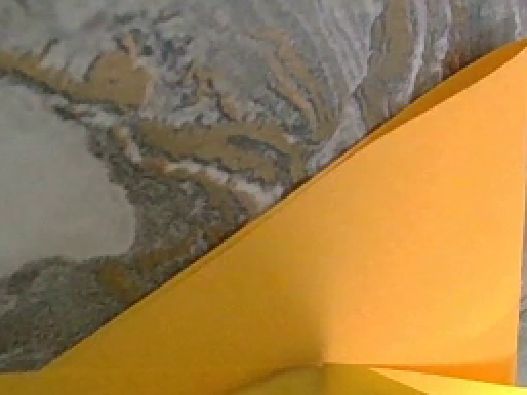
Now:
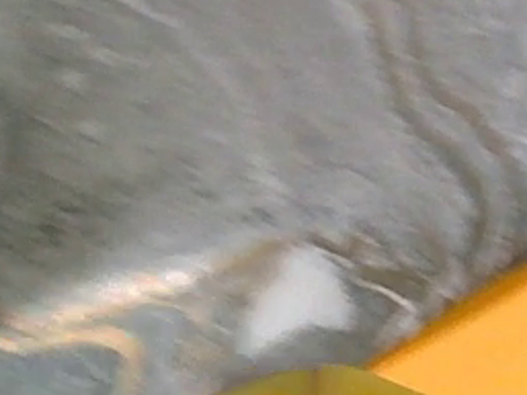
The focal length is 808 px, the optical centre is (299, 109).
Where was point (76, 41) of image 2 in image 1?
out of view
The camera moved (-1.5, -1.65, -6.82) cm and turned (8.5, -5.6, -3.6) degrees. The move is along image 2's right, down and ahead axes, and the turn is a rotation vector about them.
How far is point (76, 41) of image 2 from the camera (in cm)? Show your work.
In image 1: out of view, so can't triangulate
Depth: about 9.2 cm
